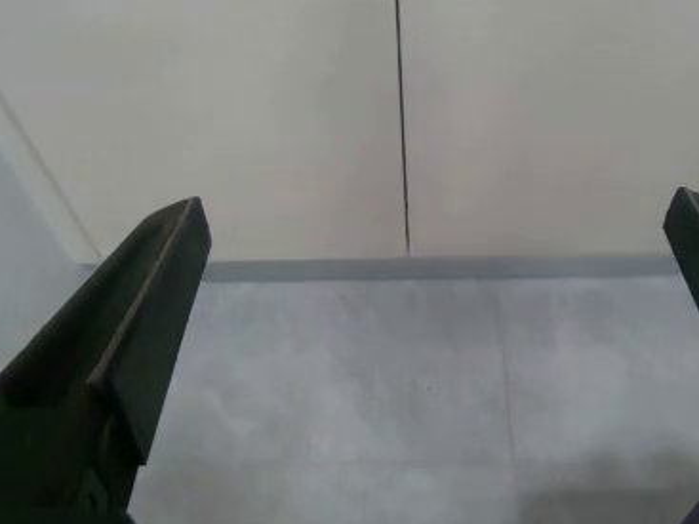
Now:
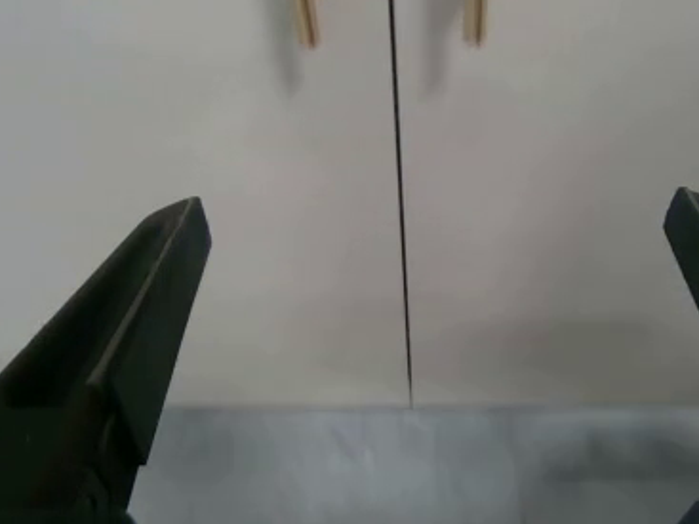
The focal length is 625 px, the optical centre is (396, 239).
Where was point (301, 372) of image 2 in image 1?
[312, 214]
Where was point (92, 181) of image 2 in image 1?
[164, 21]
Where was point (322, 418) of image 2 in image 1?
[327, 287]
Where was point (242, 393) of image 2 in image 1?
[264, 239]
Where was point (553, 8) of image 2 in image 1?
out of view
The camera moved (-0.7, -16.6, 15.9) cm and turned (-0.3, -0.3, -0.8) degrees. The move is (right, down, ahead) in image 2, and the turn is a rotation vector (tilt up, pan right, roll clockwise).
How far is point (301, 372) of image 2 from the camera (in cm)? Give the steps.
Match in image 1: (312, 214)
Lens distortion: small
Without the rotation = (312, 214) rotated by (0.3, 0.3, 0.8) degrees = (316, 210)
Parallax in y = 210 − 372 = -162 px
Pixels from centre = 210 − 239 = -29 px
Depth = (focal length × move down − pixels from centre × move ahead) ÷ parallax = (625 × (-16.6) − (-29) × 15.9) ÷ (-162) = (-10375 − (-461.1)) ÷ (-162) = -9913.9 ÷ (-162) = 61.2 cm
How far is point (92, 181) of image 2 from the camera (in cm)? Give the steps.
Match in image 1: (164, 21)
Lens distortion: small
Without the rotation = (164, 21) rotated by (0.3, 0.3, 0.8) degrees = (170, 15)
Parallax in y = 15 − 181 = -166 px
Pixels from centre = 15 − 239 = -224 px
Depth = (focal length × move down − pixels from centre × move ahead) ÷ parallax = (625 × (-16.6) − (-224) × 15.9) ÷ (-166) = (-10375 − (-3561.6)) ÷ (-166) = -6813.4 ÷ (-166) = 41.0 cm
